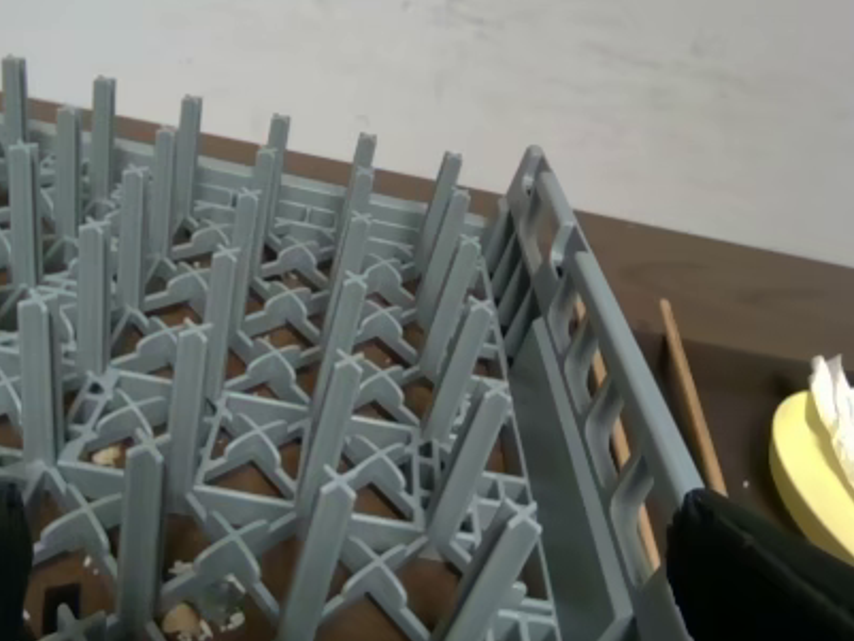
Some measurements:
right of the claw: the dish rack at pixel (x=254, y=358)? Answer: no
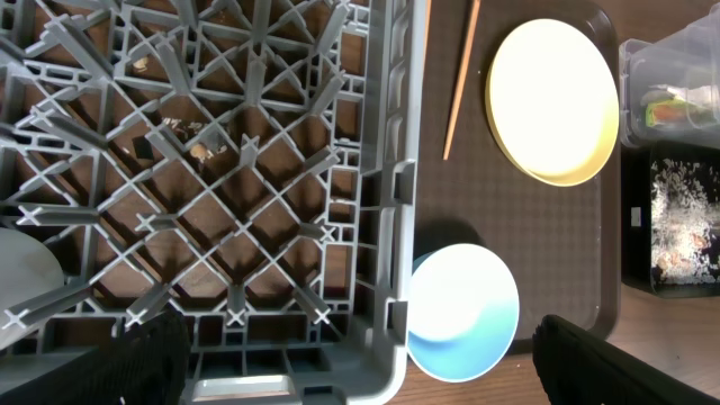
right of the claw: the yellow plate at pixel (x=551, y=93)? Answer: yes
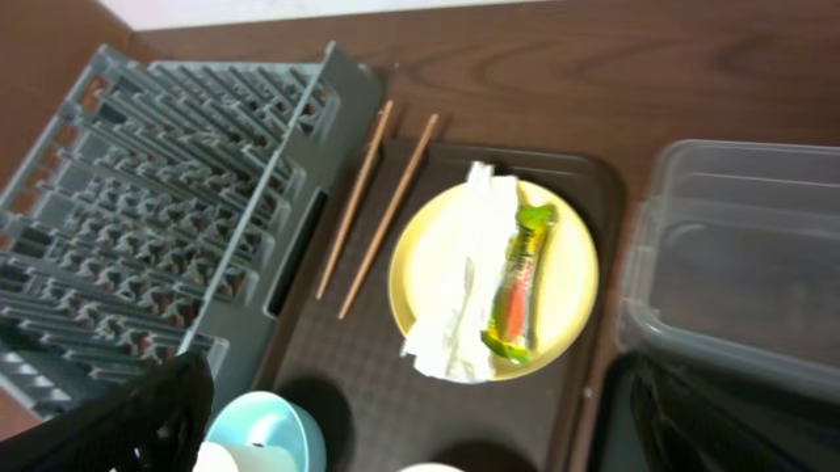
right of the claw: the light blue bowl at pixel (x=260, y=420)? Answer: no
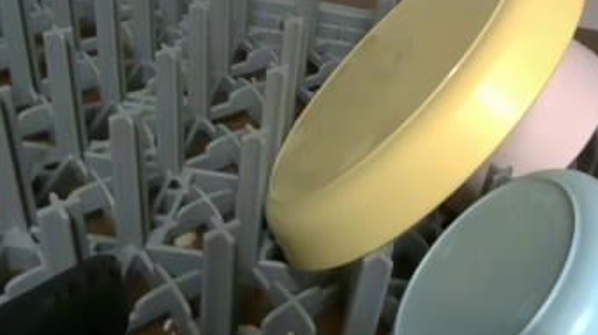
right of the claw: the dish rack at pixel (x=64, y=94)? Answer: no
